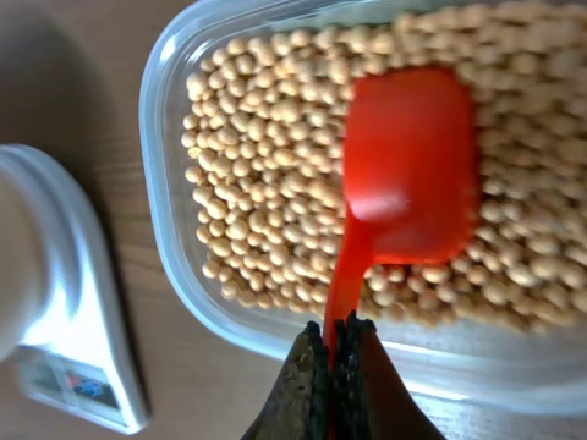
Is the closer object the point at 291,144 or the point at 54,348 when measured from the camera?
the point at 291,144

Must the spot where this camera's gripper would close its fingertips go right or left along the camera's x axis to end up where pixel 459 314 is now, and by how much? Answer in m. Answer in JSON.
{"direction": "right", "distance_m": 0.043}

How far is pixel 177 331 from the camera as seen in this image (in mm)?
277

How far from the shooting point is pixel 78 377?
321mm

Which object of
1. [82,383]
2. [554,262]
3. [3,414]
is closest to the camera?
[554,262]

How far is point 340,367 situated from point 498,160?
0.076 m

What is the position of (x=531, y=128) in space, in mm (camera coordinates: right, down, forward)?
(66, -25, 104)

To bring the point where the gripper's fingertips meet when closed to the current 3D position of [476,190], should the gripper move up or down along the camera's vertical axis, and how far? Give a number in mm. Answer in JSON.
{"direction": "up", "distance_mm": 43}

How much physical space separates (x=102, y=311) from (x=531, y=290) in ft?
0.874

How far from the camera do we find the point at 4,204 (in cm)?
24.9

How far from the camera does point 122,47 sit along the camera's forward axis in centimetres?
24.2

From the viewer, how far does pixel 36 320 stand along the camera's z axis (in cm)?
27.8

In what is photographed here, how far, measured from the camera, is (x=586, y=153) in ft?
0.320

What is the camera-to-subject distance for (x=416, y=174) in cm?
10.7

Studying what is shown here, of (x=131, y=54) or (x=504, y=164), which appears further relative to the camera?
(x=131, y=54)

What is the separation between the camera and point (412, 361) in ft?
0.394

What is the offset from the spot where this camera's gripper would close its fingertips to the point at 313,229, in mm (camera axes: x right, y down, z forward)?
(0, -31, 41)

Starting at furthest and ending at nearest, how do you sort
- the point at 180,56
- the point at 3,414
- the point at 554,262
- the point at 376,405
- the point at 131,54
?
the point at 3,414 → the point at 131,54 → the point at 180,56 → the point at 554,262 → the point at 376,405

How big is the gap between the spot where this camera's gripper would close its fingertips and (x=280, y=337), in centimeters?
4.4

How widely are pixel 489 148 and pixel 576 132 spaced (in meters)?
0.022

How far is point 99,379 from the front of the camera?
0.998 feet

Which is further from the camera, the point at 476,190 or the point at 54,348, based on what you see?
the point at 54,348

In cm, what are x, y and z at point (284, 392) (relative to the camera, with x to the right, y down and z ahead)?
(-0.1, 3.1, 7.1)

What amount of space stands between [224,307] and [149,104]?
77 millimetres

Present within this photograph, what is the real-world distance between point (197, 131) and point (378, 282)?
8.4 centimetres

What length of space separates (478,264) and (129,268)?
243 mm

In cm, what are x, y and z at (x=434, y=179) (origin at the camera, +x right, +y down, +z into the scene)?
(3.9, -1.1, 10.6)
